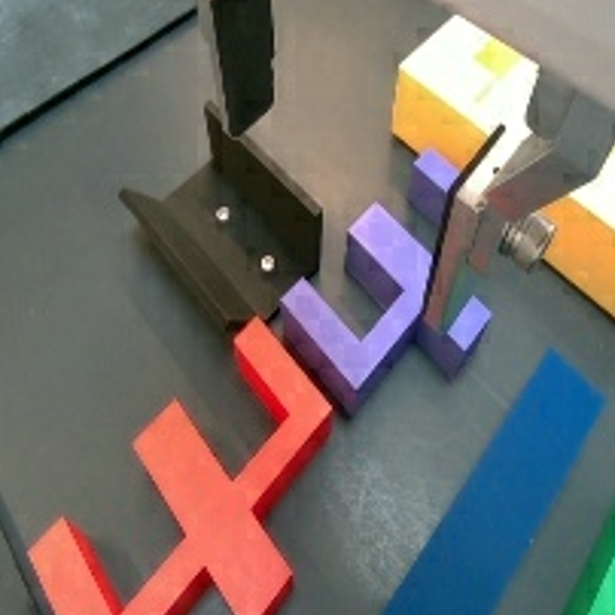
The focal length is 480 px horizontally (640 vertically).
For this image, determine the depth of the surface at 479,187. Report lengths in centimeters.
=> Approx. 10.9 centimetres.
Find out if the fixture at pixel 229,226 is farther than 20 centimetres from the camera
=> Yes.
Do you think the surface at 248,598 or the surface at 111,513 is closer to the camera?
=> The surface at 248,598.
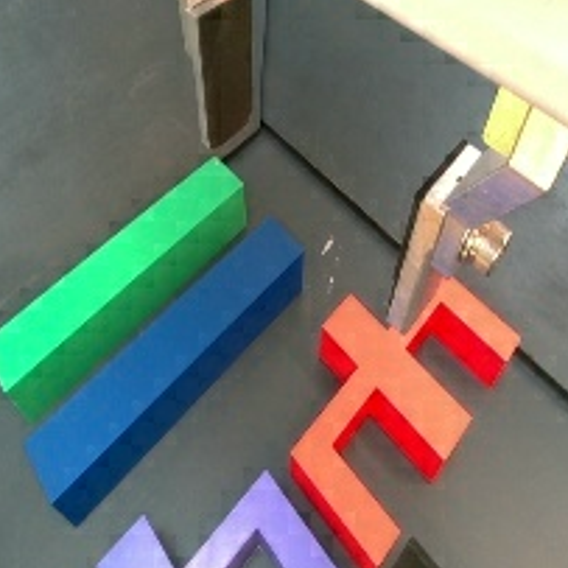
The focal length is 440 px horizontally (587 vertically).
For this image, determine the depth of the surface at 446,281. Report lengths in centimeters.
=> Approx. 31.6 centimetres.
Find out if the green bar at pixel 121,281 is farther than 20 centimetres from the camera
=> Yes.
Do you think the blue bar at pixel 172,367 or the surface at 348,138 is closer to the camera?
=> The blue bar at pixel 172,367.
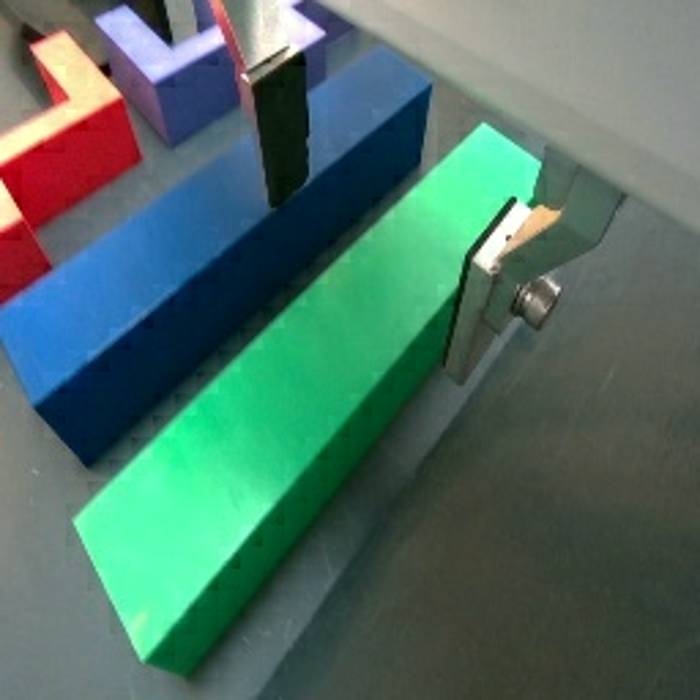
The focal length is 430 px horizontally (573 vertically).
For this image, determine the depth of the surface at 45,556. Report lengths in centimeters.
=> Approx. 14.7 centimetres.
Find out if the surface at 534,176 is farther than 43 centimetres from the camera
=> No.
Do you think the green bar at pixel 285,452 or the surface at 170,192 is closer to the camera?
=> The green bar at pixel 285,452.
